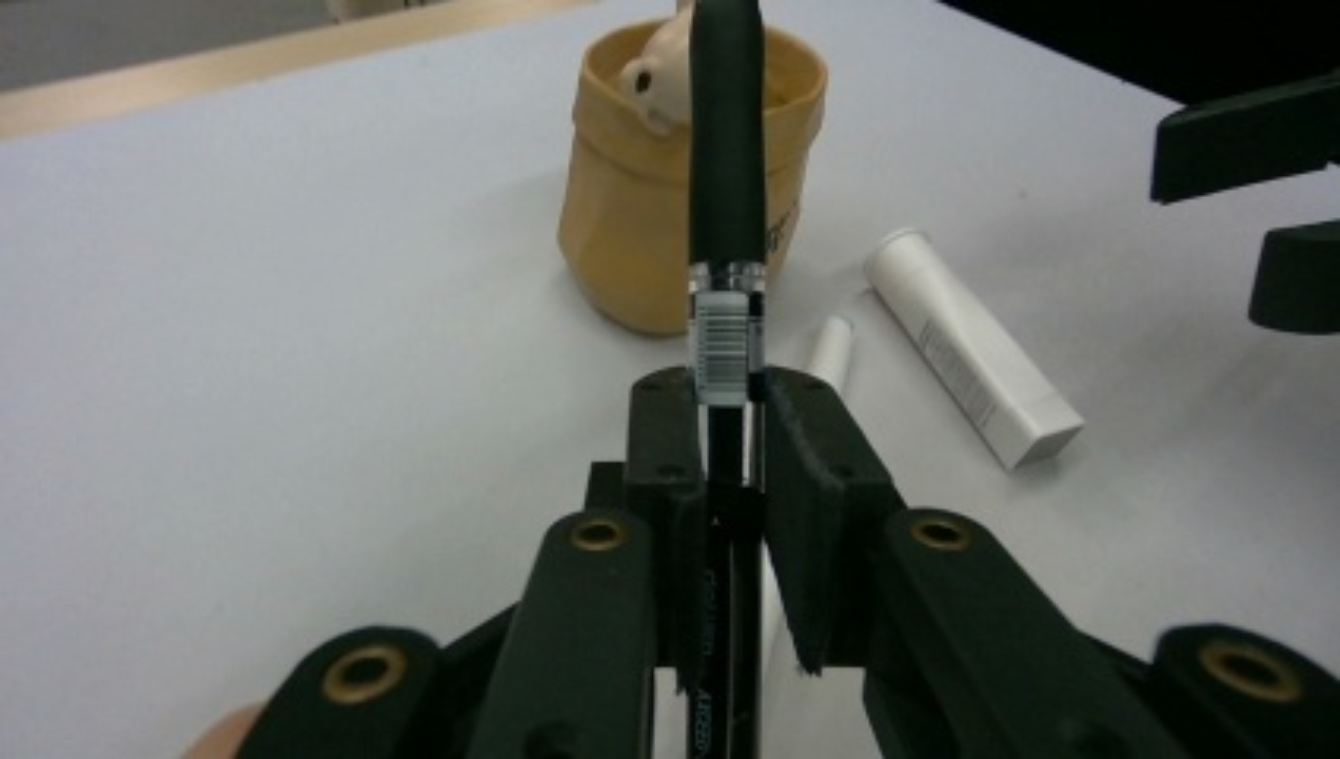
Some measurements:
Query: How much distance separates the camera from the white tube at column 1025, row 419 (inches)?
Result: approximately 7.8 inches
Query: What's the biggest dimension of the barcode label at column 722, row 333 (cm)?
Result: approximately 1.4 centimeters
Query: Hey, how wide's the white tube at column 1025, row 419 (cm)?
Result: approximately 2.5 centimeters
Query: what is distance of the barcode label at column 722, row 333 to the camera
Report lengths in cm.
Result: approximately 8.8 centimeters
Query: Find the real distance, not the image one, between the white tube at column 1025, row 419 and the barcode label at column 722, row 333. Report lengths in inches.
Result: approximately 5.8 inches
